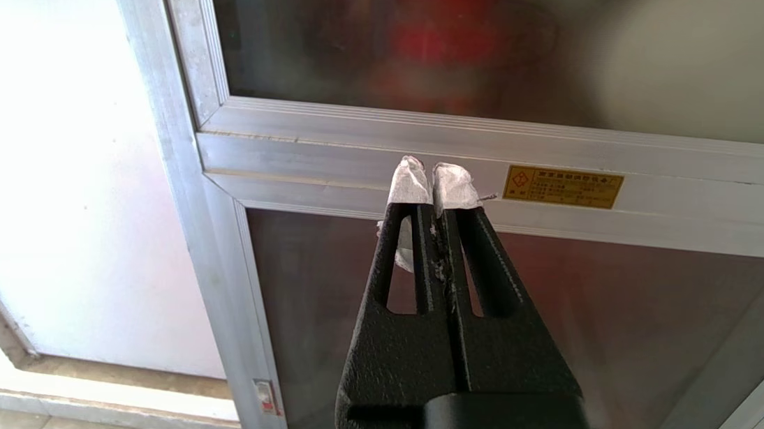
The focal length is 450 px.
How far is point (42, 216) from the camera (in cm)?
77.6
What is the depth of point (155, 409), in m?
1.067
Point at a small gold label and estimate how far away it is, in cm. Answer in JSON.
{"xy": [566, 187], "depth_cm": 35.9}
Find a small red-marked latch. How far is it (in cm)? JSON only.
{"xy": [261, 384], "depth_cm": 58.6}
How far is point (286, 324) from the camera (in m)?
0.506
